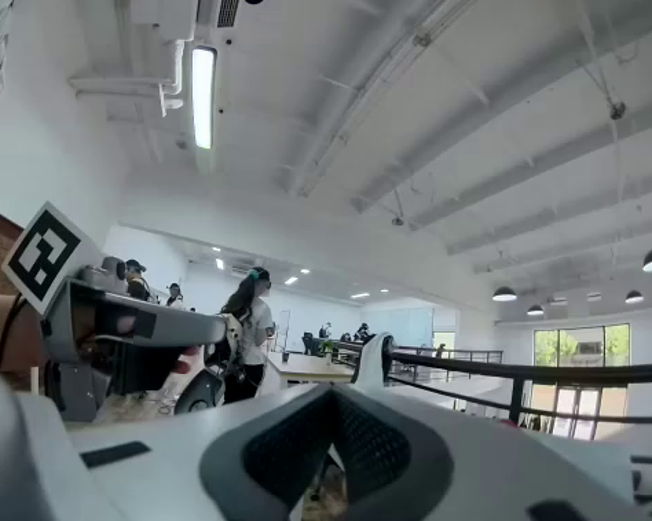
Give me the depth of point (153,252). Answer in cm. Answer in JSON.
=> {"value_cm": 447.6}
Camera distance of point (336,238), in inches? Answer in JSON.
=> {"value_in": 154.4}
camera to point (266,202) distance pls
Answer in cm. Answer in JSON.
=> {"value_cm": 353.0}
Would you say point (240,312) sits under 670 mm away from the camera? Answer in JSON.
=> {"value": false}
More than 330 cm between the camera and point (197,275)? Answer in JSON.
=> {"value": true}
